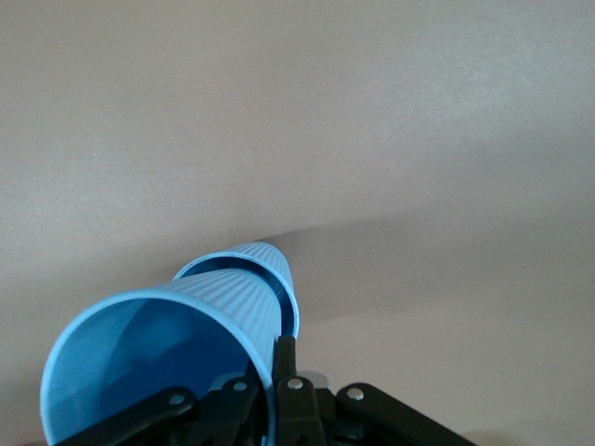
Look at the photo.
Question: How much distance separates the camera from point (59, 371)? Use a full sentence.
Answer: Point (59, 371) sits 125mm from the camera.

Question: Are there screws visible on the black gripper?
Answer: Yes, there are silver screws visible on the black gripper.

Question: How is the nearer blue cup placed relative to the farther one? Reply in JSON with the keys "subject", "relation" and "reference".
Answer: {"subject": "nearer blue cup", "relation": "partly in", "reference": "farther blue cup"}

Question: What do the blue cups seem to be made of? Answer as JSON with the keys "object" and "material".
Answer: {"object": "blue cups", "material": "plastic"}

